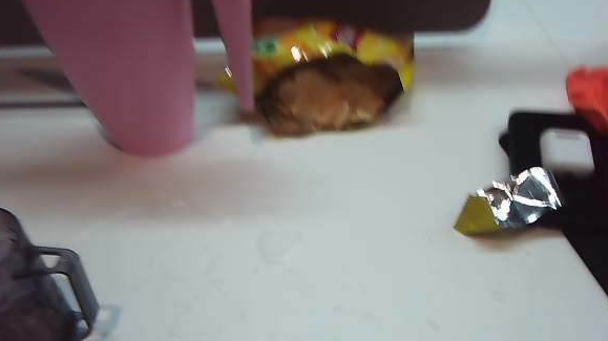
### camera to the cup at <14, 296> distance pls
approx. 11.6 inches

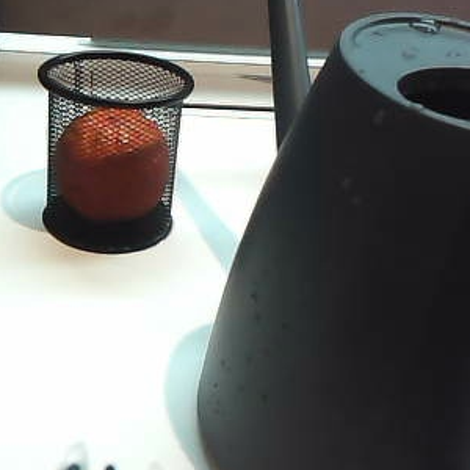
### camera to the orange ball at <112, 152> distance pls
approx. 15.8 inches

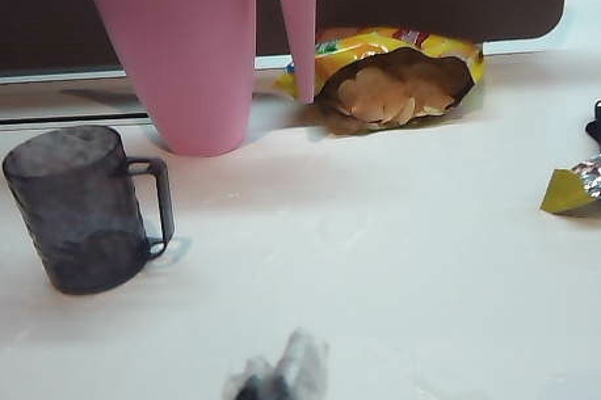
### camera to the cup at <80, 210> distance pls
approx. 15.5 inches

